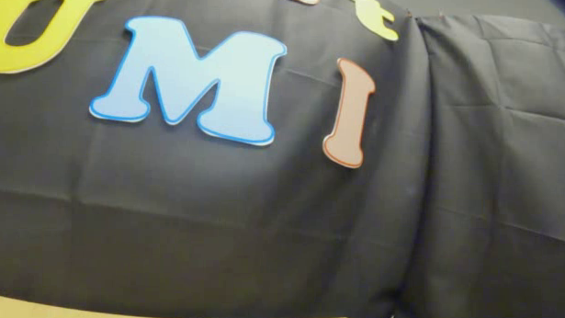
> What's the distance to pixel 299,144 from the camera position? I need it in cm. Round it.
Looks like 74 cm.
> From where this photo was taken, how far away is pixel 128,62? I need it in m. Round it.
Looks like 0.58 m.
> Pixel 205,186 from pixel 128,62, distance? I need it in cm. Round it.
About 37 cm.
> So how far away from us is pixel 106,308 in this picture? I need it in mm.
Depth: 465 mm.
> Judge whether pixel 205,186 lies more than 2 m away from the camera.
No.
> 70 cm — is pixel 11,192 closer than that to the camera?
Yes.
